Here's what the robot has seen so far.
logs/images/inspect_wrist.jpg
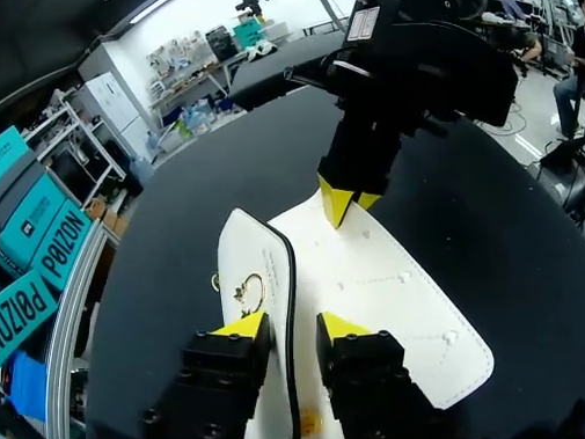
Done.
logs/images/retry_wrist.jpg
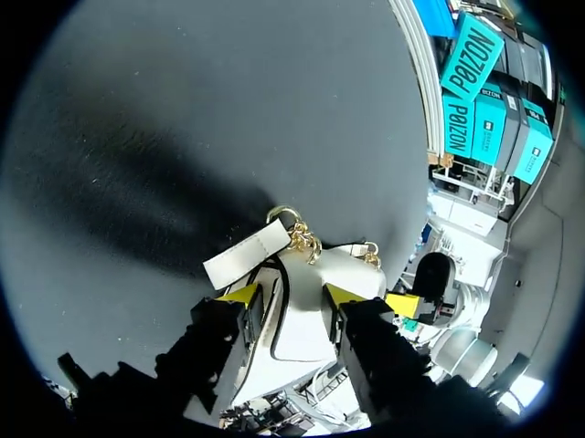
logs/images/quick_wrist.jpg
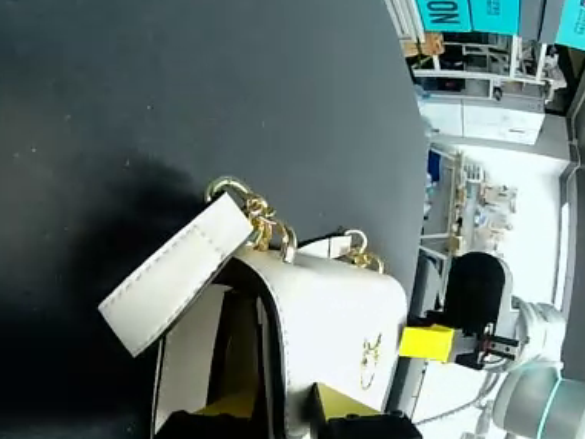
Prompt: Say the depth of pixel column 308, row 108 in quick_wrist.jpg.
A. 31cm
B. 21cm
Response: B. 21cm

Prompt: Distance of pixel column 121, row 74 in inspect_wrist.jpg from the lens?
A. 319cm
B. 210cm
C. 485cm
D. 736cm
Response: A. 319cm

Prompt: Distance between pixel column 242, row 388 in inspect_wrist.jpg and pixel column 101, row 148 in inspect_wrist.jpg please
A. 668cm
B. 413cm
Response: B. 413cm

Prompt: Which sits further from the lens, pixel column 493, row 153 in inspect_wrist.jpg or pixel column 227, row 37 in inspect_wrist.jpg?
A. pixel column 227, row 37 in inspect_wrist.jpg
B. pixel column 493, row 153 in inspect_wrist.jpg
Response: A. pixel column 227, row 37 in inspect_wrist.jpg

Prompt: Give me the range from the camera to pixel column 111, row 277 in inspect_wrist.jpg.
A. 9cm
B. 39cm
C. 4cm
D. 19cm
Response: B. 39cm

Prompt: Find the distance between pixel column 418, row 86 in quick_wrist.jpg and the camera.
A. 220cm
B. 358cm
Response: B. 358cm

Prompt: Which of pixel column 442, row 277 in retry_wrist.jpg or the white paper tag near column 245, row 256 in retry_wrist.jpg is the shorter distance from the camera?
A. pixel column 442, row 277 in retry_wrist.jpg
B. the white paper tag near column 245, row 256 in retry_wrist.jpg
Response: B. the white paper tag near column 245, row 256 in retry_wrist.jpg

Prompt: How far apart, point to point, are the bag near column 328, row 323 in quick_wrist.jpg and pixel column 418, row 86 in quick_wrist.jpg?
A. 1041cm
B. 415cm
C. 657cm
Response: B. 415cm

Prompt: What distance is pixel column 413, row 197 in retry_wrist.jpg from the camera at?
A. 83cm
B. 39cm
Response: B. 39cm

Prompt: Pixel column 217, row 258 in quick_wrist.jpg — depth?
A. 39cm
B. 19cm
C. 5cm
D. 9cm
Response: D. 9cm

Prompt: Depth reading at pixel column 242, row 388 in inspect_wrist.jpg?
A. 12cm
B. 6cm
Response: B. 6cm

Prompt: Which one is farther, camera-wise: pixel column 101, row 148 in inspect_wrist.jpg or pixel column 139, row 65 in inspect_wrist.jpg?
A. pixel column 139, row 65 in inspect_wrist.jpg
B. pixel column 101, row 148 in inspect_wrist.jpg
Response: A. pixel column 139, row 65 in inspect_wrist.jpg

